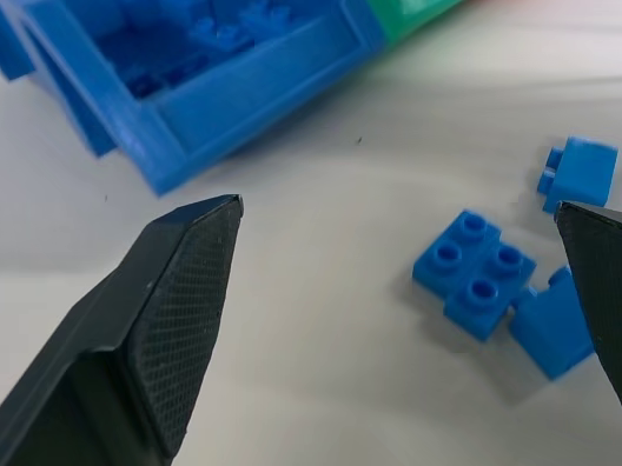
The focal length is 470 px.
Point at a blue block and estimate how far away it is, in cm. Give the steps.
Pixel: (577, 174)
Edges: (545, 170), (610, 187)
Apparent span = √((610 − 545)² + (187 − 170)²) = 67 px
True span ≈ 2.5 cm
Distance from the camera = focal length × true span / apparent span = 470 × 2.5 / 67 = 17.5 cm
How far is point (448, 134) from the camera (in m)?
0.21
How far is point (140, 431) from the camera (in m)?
0.06
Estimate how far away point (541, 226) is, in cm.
17.4
